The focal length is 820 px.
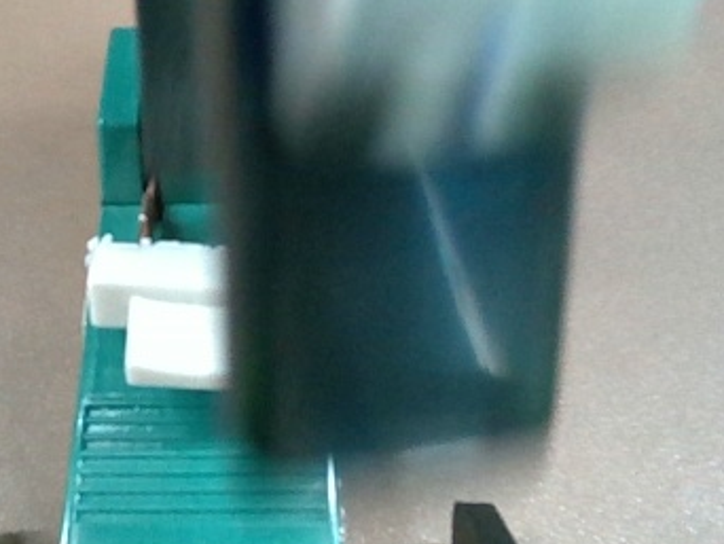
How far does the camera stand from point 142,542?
0.400 feet

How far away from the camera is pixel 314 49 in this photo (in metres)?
0.074

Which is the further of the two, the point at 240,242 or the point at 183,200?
the point at 183,200

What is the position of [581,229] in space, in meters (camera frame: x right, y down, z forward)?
(0.051, -0.010, 0.199)

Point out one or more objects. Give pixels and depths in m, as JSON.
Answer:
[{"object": "white lever", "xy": [159, 316], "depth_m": 0.126}, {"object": "load switch", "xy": [202, 456], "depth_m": 0.129}]

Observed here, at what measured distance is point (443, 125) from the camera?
81mm

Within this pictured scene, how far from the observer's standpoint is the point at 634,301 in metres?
0.189

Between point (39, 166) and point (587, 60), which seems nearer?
point (587, 60)

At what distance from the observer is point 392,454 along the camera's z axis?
0.329 feet

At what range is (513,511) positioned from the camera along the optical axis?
0.526ft

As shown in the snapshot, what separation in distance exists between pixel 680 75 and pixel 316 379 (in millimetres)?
179

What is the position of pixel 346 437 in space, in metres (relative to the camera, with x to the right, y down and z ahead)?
(-0.002, 0.019, 0.097)

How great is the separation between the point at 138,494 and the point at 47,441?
0.044m

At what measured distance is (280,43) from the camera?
2.91 inches

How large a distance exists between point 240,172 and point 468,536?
3.43 inches

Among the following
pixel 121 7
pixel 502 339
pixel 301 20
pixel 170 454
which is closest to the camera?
pixel 301 20

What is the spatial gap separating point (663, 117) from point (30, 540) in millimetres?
182

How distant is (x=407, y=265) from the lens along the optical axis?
8.8 centimetres
